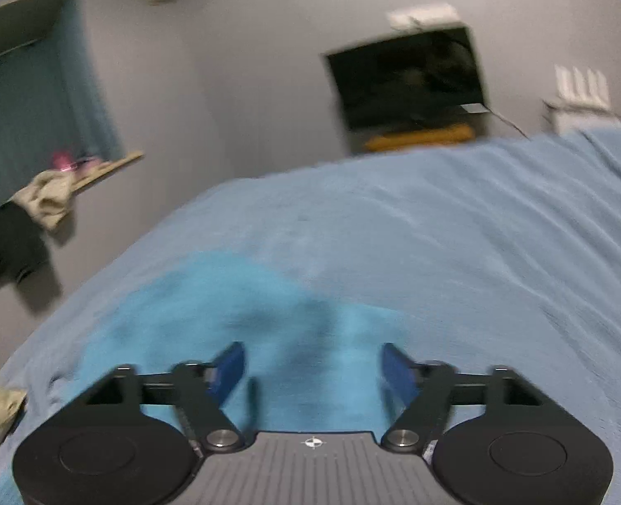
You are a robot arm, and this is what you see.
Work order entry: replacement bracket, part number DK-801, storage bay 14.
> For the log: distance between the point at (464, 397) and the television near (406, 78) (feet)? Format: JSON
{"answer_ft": 5.2}
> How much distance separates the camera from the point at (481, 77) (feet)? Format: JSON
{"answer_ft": 3.7}
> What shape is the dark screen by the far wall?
The dark screen is rectangular.
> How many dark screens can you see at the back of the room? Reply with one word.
One
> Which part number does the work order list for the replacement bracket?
The part number listed is DK-801.
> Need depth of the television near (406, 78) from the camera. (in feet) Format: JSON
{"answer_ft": 4.3}
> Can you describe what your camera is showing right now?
I see my two-jawed gripper over a bed-like surface covered in blue fabric, with a room and its pale walls blurred in the background.
